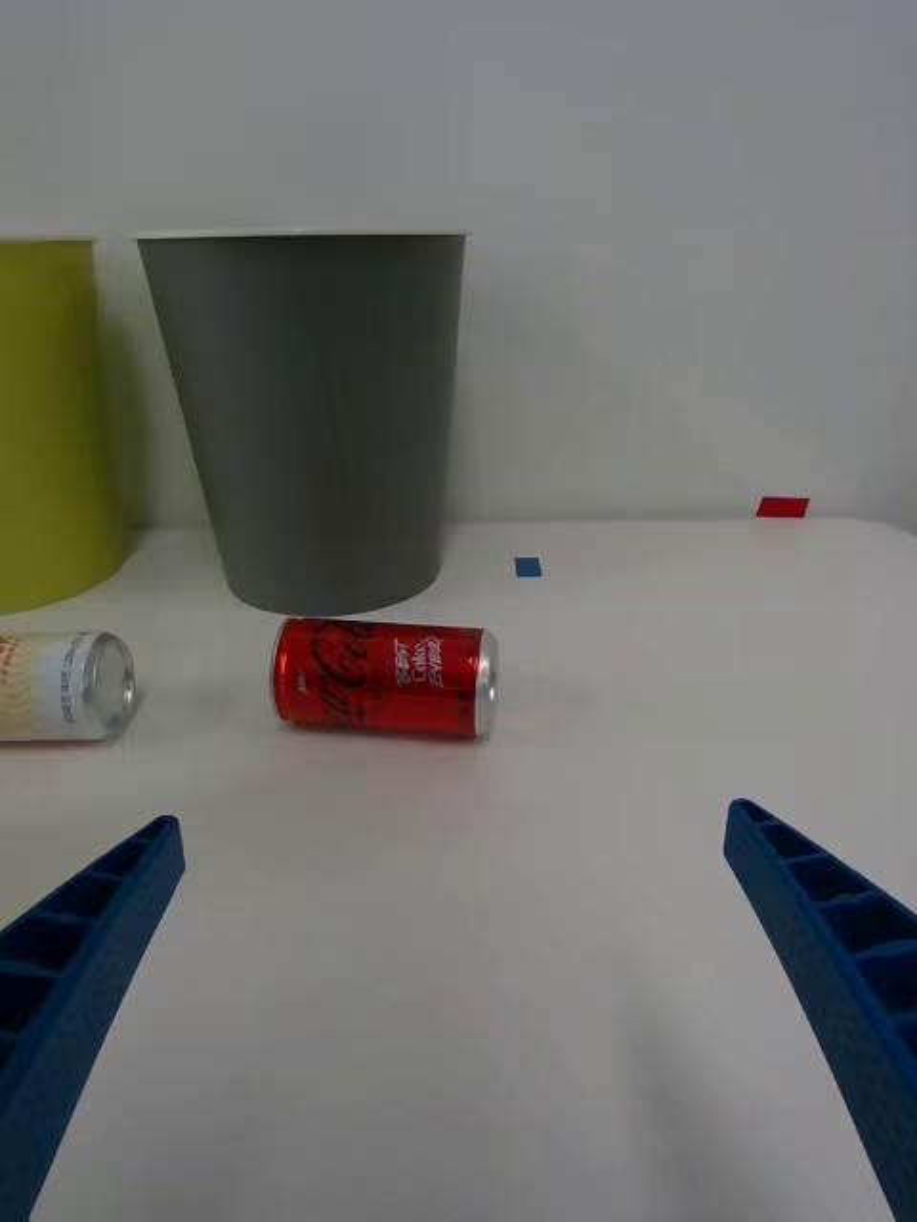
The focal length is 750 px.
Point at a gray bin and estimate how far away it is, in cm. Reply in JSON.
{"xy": [314, 411], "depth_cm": 43.2}
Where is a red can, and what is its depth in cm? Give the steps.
Location: (384, 678)
Opposite edges: (274, 673), (493, 685)
Size in pixels = √((493 - 274)² + (685 - 673)²) = 219 px
Real size ≈ 10.5 cm
Distance from the camera = focal length · real size / size in pixels = 750 · 10.5 / 219 = 36.0 cm
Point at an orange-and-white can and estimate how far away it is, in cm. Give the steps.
Location: (63, 686)
Opposite edges: (67, 635), (70, 743)
Size in pixels = √((70 - 67)² + (743 - 635)²) = 108 px
Real size ≈ 5.3 cm
Distance from the camera = focal length · real size / size in pixels = 750 · 5.3 / 108 = 36.8 cm
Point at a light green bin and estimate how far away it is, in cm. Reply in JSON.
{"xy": [52, 421], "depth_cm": 47.7}
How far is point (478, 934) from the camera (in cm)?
26.7
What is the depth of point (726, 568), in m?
0.57
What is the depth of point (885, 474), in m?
0.66
